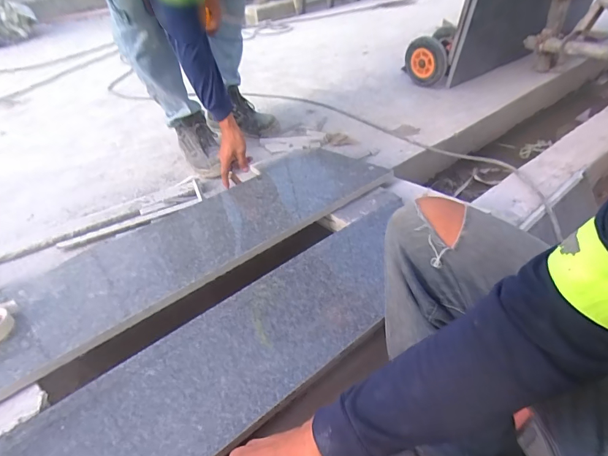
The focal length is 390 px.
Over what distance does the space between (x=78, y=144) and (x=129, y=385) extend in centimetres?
125.3

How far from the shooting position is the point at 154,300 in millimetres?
678

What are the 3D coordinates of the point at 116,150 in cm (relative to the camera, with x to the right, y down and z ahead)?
(-66.6, -27.7, 144.3)

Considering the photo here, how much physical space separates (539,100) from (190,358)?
1650 mm

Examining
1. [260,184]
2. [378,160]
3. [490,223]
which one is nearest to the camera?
[490,223]

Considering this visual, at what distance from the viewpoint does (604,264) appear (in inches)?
10.56

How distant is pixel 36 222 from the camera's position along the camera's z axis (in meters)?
1.105

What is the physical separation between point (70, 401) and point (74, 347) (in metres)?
0.085

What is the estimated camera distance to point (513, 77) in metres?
1.628

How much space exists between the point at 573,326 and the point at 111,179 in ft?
4.173

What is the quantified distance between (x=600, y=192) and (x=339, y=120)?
86.1 cm

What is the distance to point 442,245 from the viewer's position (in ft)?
1.475

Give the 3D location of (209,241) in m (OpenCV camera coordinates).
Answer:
(-0.189, 0.028, 0.807)

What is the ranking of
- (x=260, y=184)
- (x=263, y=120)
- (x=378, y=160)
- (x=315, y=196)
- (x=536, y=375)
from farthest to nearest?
(x=263, y=120), (x=378, y=160), (x=260, y=184), (x=315, y=196), (x=536, y=375)

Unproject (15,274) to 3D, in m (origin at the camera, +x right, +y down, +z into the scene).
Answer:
(-0.668, 0.108, 0.952)

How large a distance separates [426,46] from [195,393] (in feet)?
4.844

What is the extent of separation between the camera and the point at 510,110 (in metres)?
1.458

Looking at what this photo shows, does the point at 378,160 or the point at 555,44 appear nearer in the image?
the point at 378,160

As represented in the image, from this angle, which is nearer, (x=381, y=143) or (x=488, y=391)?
(x=488, y=391)

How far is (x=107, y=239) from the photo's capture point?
98.4cm

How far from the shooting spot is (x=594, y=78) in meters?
1.805

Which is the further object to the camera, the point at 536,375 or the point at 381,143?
the point at 381,143

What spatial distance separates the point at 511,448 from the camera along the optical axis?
1.593 feet
